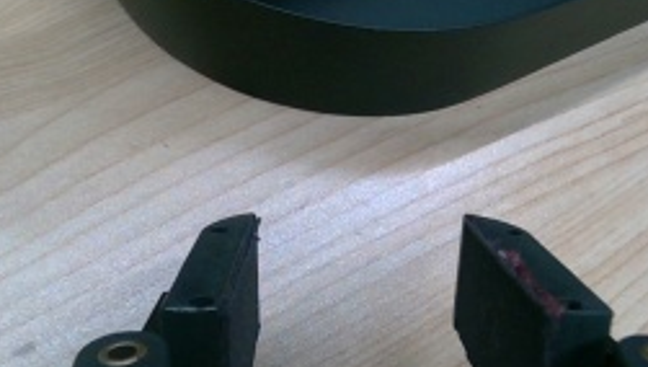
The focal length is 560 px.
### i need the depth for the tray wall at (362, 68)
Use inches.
5.3 inches.

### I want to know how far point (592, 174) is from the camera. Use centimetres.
15.1 centimetres.

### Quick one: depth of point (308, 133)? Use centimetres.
14.5 centimetres.

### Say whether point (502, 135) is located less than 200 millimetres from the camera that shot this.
Yes.

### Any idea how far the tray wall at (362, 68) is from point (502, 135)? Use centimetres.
4.6 centimetres.

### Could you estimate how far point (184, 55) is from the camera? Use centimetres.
14.8 centimetres.

